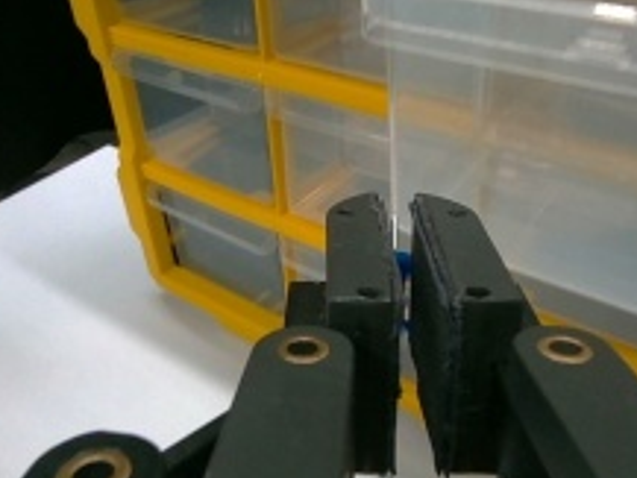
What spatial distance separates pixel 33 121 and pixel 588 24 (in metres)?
1.541

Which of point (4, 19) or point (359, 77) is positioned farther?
point (4, 19)

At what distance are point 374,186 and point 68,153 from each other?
139.9 centimetres

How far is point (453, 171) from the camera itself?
0.586 ft

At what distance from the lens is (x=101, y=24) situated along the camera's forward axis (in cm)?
37.8

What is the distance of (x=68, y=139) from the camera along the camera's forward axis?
1.567 metres

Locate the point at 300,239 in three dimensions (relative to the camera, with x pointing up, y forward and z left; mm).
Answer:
(0, 369, 10)

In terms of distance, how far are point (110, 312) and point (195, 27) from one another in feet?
0.808

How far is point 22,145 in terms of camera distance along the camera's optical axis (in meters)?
1.473

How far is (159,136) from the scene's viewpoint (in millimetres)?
417

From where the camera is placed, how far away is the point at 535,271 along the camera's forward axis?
180mm

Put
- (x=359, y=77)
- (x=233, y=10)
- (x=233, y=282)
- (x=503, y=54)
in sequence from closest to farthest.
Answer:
(x=503, y=54)
(x=359, y=77)
(x=233, y=10)
(x=233, y=282)

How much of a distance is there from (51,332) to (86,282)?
0.057 m

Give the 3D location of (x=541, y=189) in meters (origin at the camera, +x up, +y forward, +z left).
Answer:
(0.013, 0.167, -0.059)

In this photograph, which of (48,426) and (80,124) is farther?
(80,124)

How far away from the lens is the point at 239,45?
1.083 feet

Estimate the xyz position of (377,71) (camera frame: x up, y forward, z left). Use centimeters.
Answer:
(7.6, 28.6, -2.7)

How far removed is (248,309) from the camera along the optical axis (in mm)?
452

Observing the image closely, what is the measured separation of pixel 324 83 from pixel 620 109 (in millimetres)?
178

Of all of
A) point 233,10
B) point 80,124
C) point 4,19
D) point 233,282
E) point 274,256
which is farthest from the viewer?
point 80,124

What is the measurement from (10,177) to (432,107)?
1.513m

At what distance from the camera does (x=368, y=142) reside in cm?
29.6
